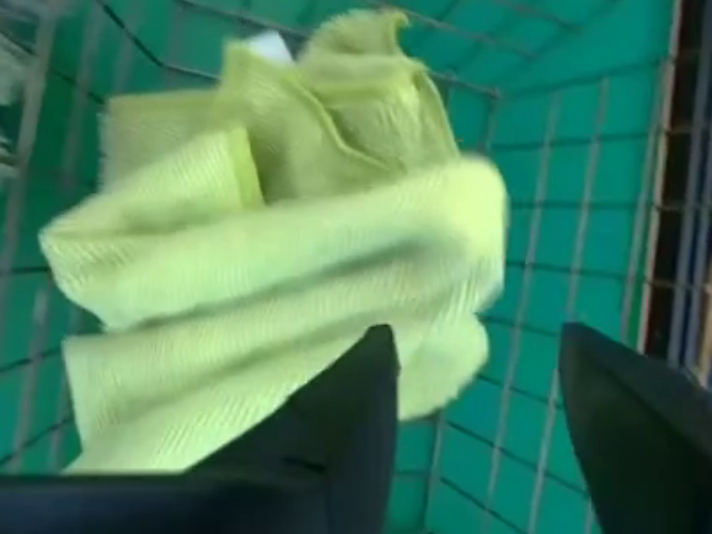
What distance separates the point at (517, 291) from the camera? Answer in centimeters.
29.4 cm.
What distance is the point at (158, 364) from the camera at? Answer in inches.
6.3 in.
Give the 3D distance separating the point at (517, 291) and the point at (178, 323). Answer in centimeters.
18.9 cm.
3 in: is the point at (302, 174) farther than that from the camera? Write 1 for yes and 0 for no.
1
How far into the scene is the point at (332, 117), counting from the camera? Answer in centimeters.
15.9 cm.
